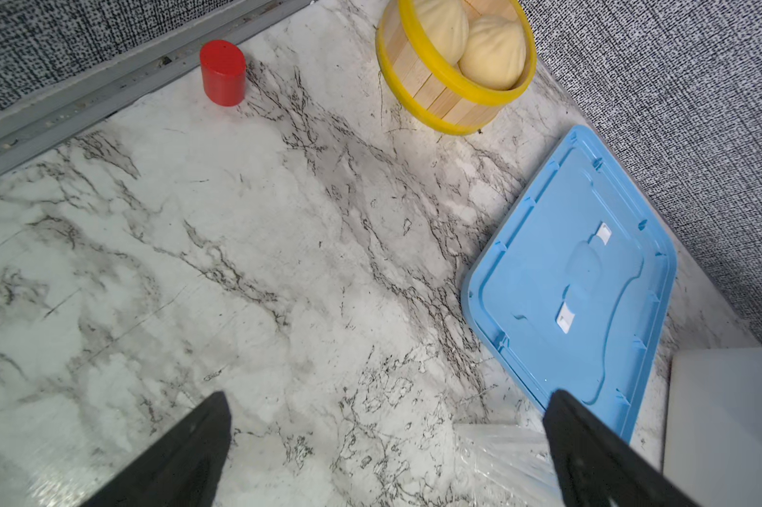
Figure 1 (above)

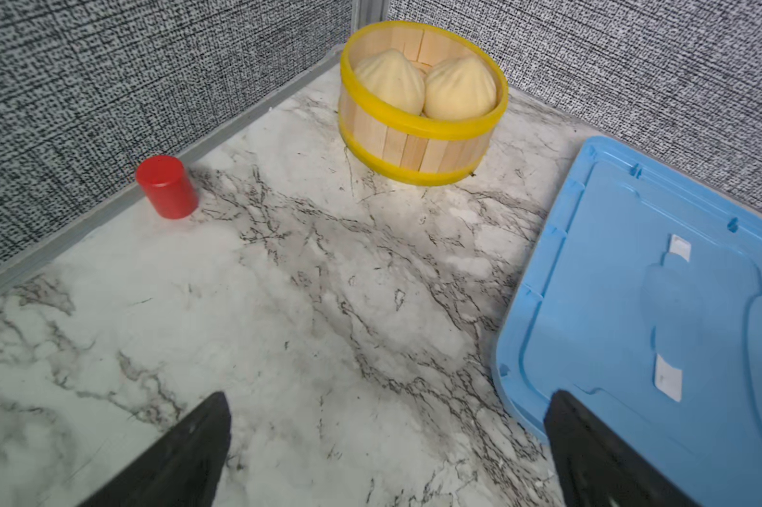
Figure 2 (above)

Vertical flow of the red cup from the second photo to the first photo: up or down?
up
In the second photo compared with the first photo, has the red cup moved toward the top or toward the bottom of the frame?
toward the bottom
